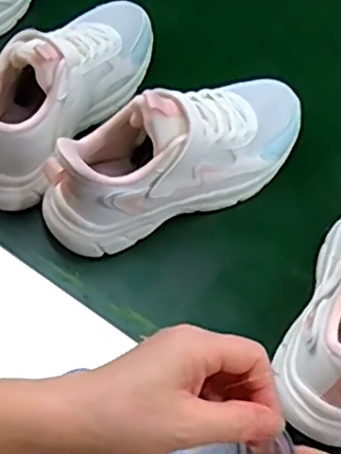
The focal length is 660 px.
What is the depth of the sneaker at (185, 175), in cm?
56.8
